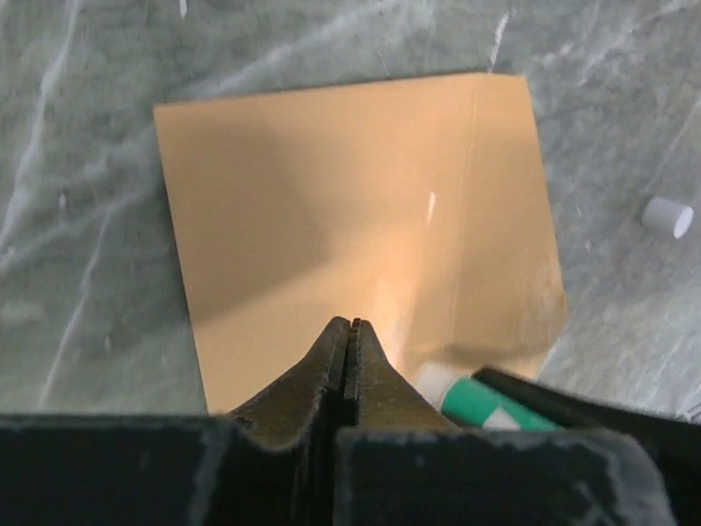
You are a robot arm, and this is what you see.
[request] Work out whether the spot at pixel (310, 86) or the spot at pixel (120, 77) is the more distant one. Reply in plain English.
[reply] Of the spot at pixel (310, 86) and the spot at pixel (120, 77), the more distant from the viewpoint is the spot at pixel (310, 86).
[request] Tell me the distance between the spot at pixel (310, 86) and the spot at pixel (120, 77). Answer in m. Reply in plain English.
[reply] The spot at pixel (310, 86) and the spot at pixel (120, 77) are 0.05 m apart.
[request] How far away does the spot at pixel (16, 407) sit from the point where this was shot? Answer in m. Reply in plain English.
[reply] The distance from the camera to the spot at pixel (16, 407) is 0.14 m.
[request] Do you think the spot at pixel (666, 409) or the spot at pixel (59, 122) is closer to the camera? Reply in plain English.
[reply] Between the spot at pixel (666, 409) and the spot at pixel (59, 122), the one closer to the camera is the spot at pixel (59, 122).
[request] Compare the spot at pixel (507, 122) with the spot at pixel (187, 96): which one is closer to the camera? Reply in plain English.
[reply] Weighing the spot at pixel (507, 122) against the spot at pixel (187, 96) for camera distance, the nearer is the spot at pixel (187, 96).
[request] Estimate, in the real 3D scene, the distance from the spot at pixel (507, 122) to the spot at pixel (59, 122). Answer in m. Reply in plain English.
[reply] The actual distance between the spot at pixel (507, 122) and the spot at pixel (59, 122) is close to 0.15 m.
